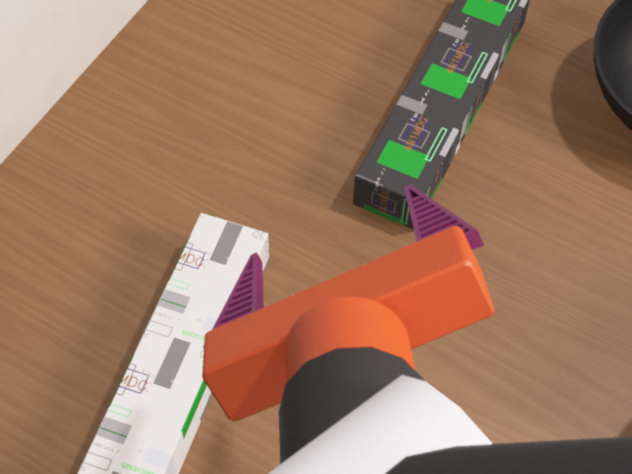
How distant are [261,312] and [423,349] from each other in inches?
10.23

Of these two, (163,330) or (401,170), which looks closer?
(163,330)

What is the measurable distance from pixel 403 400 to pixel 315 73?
20.11 inches

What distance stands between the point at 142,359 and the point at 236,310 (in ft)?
0.566

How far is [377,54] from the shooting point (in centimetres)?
87.0

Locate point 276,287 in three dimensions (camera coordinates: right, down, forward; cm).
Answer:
(-2.5, 3.3, 76.8)

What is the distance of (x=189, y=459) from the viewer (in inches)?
27.84

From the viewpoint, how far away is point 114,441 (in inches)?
26.49

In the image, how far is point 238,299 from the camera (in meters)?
0.549

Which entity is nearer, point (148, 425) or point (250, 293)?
point (250, 293)

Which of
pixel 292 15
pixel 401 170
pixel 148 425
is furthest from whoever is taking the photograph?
pixel 292 15

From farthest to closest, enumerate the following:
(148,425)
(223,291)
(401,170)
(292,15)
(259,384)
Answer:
(292,15), (401,170), (223,291), (148,425), (259,384)

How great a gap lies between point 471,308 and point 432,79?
14.28 inches

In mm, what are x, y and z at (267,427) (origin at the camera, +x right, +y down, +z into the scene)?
(-30, 116, 718)

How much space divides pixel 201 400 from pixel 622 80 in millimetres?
386

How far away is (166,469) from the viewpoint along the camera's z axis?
66.7cm

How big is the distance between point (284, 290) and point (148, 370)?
0.377ft

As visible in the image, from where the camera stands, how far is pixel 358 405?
15.89 inches

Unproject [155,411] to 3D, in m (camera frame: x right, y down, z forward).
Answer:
(-0.093, 0.101, 0.682)

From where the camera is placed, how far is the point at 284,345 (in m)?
0.483

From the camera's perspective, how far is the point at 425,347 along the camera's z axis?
2.453ft

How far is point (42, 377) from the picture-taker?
73.3 centimetres

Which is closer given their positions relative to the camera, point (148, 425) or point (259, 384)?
point (259, 384)
